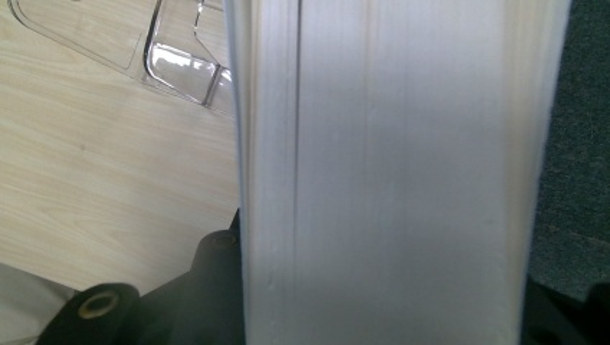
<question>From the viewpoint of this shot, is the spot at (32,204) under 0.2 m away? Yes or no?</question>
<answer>no</answer>
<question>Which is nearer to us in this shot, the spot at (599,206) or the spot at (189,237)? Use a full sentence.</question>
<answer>Of the two, the spot at (599,206) and the spot at (189,237), the one nearest the camera is the spot at (189,237).</answer>
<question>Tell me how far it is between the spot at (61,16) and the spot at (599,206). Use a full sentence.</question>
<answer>Measured in 3D, the distance from the spot at (61,16) to the spot at (599,206) is 1.348 m.</answer>
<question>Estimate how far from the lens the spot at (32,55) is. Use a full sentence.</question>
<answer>The distance from the camera to the spot at (32,55) is 0.338 m.</answer>
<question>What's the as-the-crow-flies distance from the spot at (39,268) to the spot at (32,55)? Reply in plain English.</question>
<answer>Straight-line distance, the spot at (39,268) to the spot at (32,55): 0.234 m.</answer>
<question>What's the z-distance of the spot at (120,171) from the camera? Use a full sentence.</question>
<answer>From where the picture was taken, the spot at (120,171) is about 0.335 m away.</answer>
